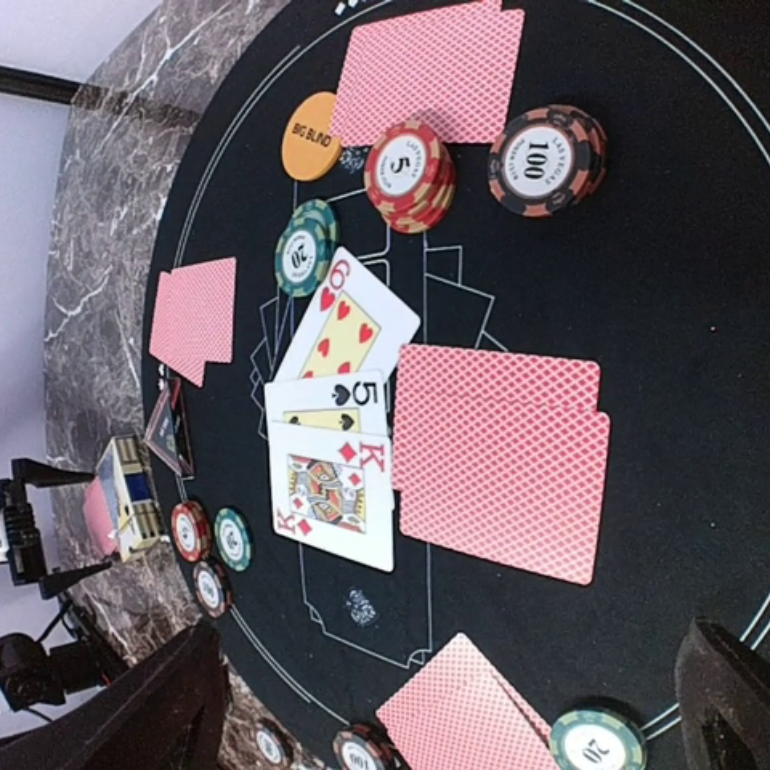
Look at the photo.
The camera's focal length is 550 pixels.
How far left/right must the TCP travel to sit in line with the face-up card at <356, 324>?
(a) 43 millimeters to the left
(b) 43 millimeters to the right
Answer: a
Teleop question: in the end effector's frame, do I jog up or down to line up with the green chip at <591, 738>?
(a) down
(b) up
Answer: a
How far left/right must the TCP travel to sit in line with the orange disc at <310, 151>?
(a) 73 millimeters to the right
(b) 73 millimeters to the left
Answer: b
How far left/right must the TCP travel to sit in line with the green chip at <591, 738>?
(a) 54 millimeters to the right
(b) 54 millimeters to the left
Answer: a
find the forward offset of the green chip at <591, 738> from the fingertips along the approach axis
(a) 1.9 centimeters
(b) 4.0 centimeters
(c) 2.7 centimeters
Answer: b
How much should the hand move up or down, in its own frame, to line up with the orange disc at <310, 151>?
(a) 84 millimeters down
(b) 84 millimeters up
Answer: b
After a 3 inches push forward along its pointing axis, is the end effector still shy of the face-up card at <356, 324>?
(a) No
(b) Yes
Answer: b
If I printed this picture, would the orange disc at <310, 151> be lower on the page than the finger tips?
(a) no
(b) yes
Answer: a
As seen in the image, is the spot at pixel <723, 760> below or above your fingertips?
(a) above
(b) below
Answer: b
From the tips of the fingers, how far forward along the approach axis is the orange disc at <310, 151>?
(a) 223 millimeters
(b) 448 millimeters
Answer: a
